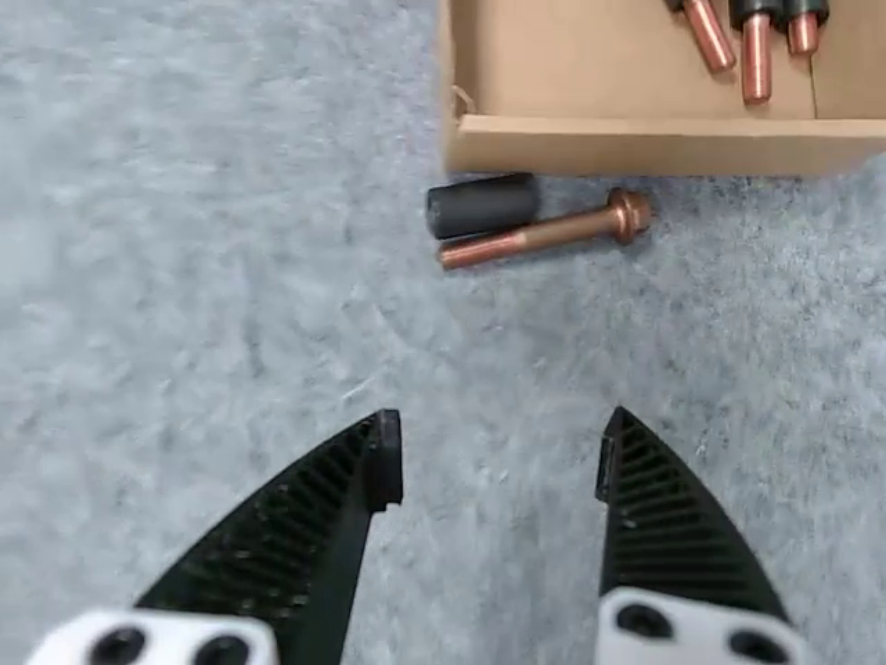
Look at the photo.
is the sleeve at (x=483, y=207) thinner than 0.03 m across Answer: Yep.
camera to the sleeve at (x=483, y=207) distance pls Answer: About 21.9 cm.
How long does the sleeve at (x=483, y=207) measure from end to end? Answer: About 4.1 cm.
